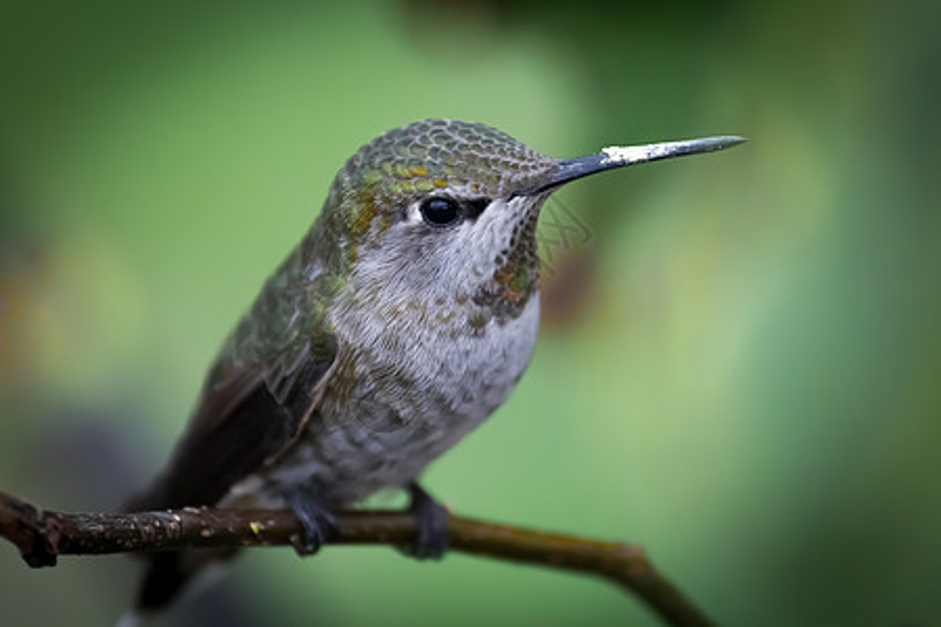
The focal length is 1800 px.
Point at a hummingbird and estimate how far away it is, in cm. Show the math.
Position in the image: (377, 337)
Edges: (139, 609), (720, 136)
Apparent size = √((720 - 139)² + (609 - 136)²) = 749 px
True size ≈ 6.2 cm
Distance = focal length × true size / apparent size = 1800 × 6.2 / 749 = 14.9 cm
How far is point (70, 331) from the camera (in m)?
0.211
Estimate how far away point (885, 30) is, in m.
0.191
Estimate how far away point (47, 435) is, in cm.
21.5
